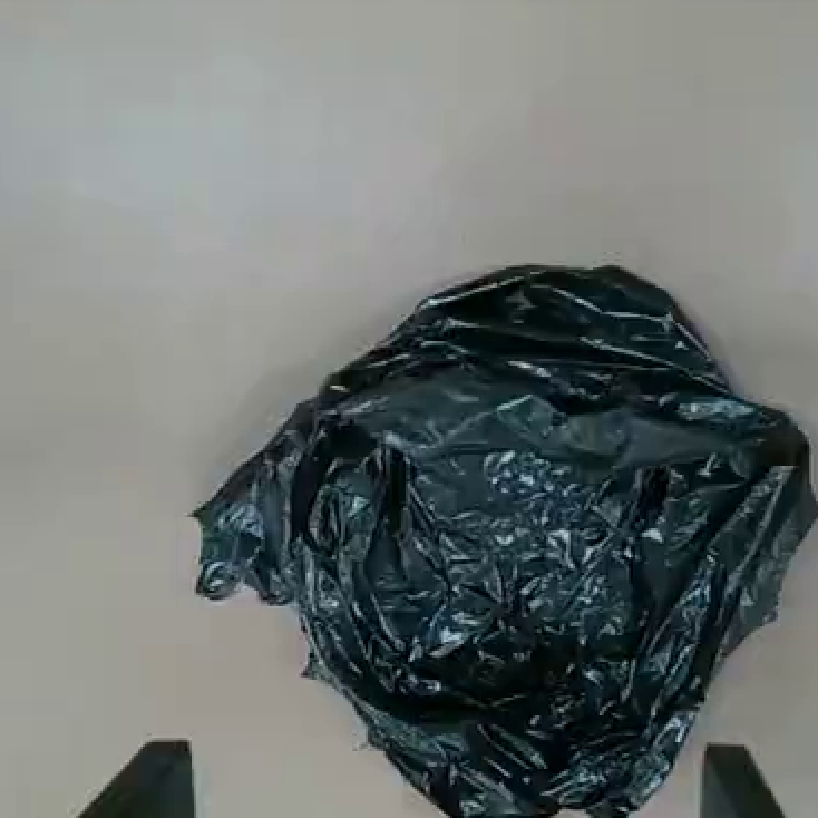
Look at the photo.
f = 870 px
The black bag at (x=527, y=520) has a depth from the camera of 59.7 centimetres.
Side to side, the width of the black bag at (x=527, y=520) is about 32.5 centimetres.
